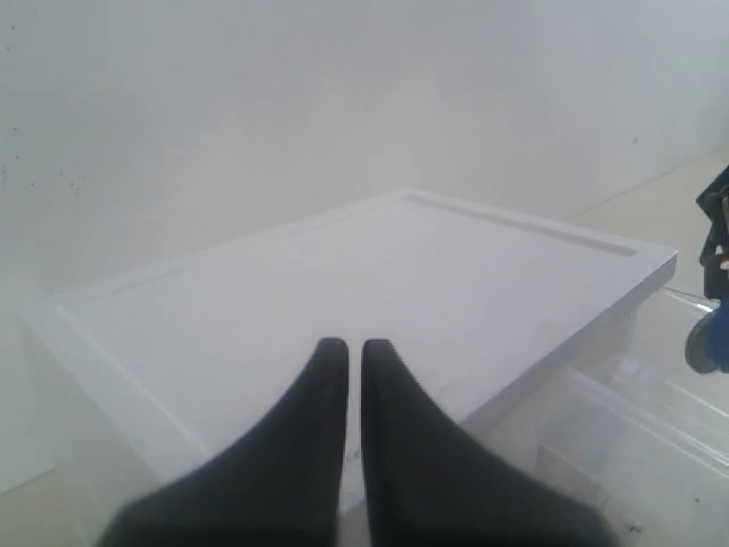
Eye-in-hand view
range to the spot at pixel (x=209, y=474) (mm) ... 66
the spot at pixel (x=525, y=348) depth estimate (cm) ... 28.8
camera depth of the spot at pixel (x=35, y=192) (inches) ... 14.9
